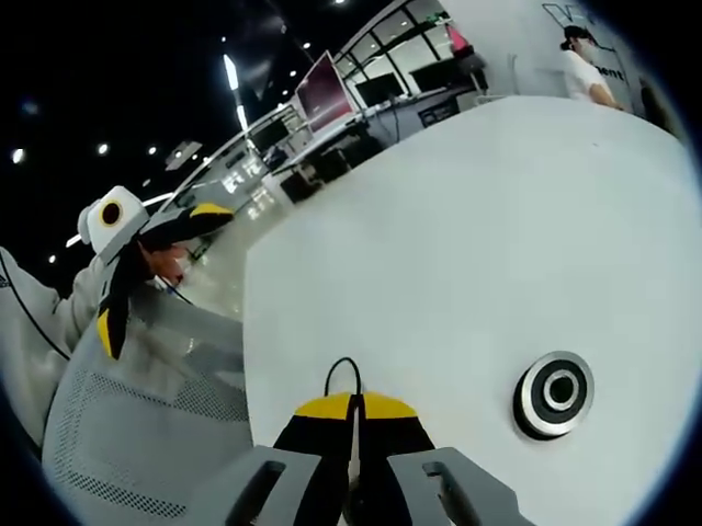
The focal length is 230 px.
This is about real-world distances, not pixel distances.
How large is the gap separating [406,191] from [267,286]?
0.243 metres

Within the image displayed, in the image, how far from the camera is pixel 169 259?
212 mm

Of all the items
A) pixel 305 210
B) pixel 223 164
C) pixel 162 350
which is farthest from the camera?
pixel 223 164

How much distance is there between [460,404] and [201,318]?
12.05 inches

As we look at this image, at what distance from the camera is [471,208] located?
8.42 inches

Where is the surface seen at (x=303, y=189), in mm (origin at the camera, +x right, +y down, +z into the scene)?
(-826, -1474, 3555)

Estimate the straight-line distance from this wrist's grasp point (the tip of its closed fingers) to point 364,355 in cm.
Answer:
3.7

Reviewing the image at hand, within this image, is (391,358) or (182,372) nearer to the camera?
(391,358)

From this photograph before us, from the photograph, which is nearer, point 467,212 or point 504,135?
point 467,212

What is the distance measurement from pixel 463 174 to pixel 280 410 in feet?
1.133

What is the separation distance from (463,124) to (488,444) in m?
0.651

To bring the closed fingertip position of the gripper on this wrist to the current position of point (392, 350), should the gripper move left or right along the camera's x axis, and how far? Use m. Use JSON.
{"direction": "right", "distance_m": 0.022}

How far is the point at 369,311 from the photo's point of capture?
190 mm

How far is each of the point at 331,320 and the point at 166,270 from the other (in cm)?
21.5

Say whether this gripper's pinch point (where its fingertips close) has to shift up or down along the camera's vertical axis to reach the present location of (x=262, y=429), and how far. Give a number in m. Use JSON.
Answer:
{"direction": "down", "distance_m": 0.062}

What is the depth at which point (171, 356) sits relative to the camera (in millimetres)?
202

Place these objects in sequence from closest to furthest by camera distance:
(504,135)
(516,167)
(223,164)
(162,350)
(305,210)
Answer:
(162,350), (516,167), (504,135), (305,210), (223,164)

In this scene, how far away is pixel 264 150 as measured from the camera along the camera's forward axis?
9.998 feet

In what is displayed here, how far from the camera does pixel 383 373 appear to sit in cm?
14.4

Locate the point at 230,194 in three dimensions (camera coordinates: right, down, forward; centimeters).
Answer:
(-258.0, -177.4, 417.3)

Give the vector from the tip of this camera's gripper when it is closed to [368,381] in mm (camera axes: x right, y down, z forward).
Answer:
(6, 7, 19)

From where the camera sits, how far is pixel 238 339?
10.95 inches

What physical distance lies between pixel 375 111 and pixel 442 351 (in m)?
2.608

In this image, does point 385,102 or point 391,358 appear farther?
point 385,102

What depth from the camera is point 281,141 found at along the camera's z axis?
3.065 meters

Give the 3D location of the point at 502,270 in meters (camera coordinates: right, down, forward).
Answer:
(0.112, -0.006, 0.148)

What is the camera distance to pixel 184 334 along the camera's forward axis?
230 mm
